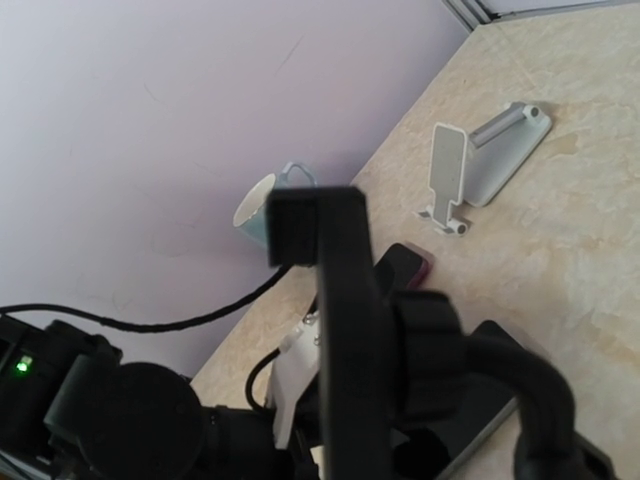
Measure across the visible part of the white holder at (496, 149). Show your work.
Physical size: about 14.4 cm
Edges: (420, 215), (513, 103)
Size in the image = sqrt((513 - 420)^2 + (215 - 103)^2) = 146 px
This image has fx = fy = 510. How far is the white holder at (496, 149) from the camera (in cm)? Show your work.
Distance from the camera = focal length * physical size / size in the image = 510 * 14.4 / 146 = 50.3 cm
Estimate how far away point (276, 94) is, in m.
0.713
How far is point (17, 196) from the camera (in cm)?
64.3
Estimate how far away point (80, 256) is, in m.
0.694
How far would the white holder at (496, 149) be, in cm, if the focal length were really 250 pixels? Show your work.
Distance from the camera = focal length * physical size / size in the image = 250 * 14.4 / 146 = 24.7 cm
